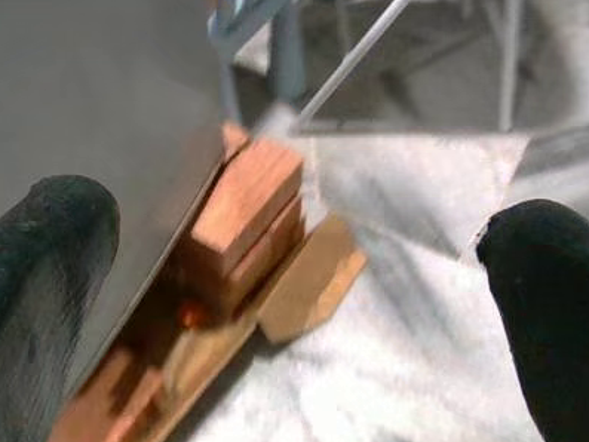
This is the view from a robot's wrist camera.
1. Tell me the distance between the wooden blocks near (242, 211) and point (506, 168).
about 0.549 metres
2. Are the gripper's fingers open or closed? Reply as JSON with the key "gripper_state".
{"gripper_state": "open"}
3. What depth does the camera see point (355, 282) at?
about 0.957 metres
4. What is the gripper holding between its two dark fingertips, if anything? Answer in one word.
Nothing
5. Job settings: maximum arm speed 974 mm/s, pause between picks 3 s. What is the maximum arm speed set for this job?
974 mm/s
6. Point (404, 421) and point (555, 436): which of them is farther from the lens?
point (404, 421)
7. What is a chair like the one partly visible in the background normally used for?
It is normally used for sitting on.
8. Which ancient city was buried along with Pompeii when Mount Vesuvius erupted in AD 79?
Herculaneum
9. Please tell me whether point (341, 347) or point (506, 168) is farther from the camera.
point (506, 168)
